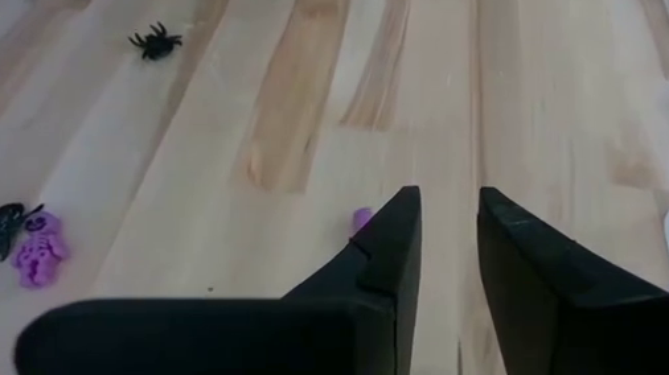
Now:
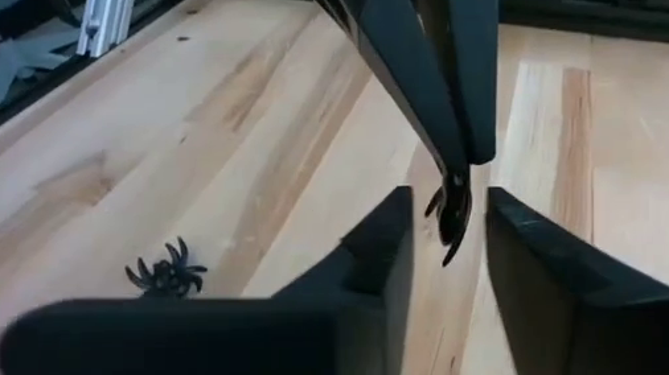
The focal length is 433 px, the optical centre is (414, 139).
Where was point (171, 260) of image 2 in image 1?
[153, 36]
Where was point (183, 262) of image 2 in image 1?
[162, 35]
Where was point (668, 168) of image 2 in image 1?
out of view
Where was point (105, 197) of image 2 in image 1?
[87, 6]
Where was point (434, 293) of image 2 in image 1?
[317, 43]
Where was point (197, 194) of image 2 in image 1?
[157, 2]
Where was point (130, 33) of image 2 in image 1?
out of view
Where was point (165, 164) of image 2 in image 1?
out of view
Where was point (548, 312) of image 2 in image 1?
on the gripper
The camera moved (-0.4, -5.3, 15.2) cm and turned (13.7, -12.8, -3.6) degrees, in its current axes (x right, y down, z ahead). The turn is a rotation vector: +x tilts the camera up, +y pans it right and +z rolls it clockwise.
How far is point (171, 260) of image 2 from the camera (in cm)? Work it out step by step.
Match in image 1: (153, 36)
Lens distortion: small
Corrected for the turn = (153, 36) rotated by (-13.7, 12.8, 3.6) degrees = (279, 135)
Disparity in y = 135 - 260 = -125 px
Pixels from centre = 135 - 139 = -4 px
Depth = (focal length * move down - pixels from centre * move ahead) / disparity = (433 * (-5.3) - (-4) * 15.2) / (-125) = (-2294.9 - (-60.8)) / (-125) = -2234.1 / (-125) = 17.9 cm
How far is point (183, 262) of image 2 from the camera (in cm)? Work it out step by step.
Match in image 1: (162, 35)
Lens distortion: small
Corrected for the turn = (162, 35) rotated by (-13.7, 12.8, 3.6) degrees = (287, 135)
Disparity in y = 135 - 262 = -127 px
Pixels from centre = 135 - 139 = -4 px
Depth = (focal length * move down - pixels from centre * move ahead) / disparity = (433 * (-5.3) - (-4) * 15.2) / (-127) = (-2294.9 - (-60.8)) / (-127) = -2234.1 / (-127) = 17.6 cm
